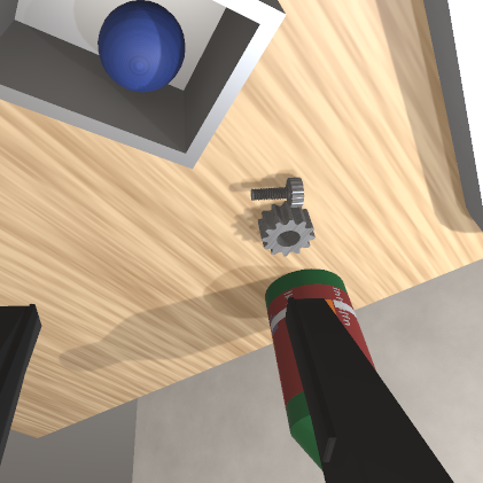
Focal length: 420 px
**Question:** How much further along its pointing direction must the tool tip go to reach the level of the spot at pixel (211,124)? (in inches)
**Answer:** Roughly 4.2 inches.

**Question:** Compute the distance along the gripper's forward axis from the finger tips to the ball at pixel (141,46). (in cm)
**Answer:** Roughly 12.3 centimetres.

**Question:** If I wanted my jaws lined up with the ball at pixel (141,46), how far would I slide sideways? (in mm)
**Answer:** Left by 13 millimetres.

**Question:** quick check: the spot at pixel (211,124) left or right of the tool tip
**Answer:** Right.

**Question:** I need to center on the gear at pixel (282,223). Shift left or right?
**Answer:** Right.

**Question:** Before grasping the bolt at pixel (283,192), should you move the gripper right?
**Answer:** Yes.

